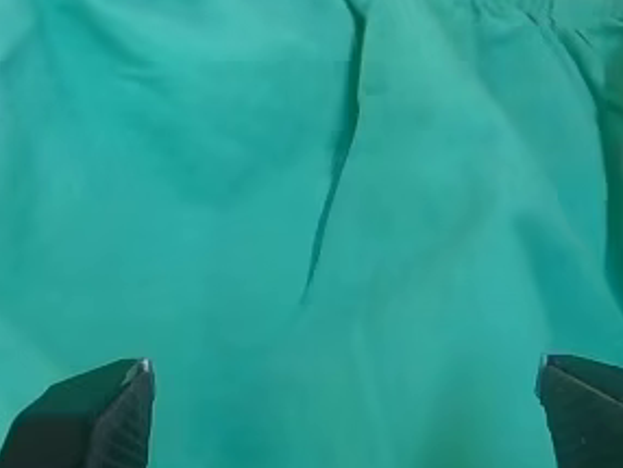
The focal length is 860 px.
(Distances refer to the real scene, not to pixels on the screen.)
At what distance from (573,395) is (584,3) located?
0.520 ft

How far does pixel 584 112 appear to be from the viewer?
0.207 metres

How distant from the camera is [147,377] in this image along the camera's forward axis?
0.325 ft

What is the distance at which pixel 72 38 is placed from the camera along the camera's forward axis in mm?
183

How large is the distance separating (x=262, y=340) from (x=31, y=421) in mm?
87

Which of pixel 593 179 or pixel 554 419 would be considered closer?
pixel 554 419

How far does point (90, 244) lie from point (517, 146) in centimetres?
9.2

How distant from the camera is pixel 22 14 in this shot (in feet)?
0.589

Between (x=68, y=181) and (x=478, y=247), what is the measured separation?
82mm

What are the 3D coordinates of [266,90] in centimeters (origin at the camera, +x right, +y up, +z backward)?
(-1.0, 3.1, -18.8)

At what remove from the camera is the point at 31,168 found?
0.169 m

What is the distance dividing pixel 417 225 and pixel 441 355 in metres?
0.030

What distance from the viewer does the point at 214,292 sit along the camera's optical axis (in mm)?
169

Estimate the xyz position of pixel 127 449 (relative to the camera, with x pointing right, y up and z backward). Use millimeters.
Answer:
(-19, -22, -87)

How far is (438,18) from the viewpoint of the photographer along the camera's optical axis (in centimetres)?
21.3

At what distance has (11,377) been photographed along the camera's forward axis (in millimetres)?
147

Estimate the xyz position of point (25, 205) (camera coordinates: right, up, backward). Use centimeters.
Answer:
(-5.6, 0.5, -16.5)

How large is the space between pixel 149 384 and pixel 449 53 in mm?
128

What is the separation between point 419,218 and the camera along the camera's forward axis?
174 millimetres
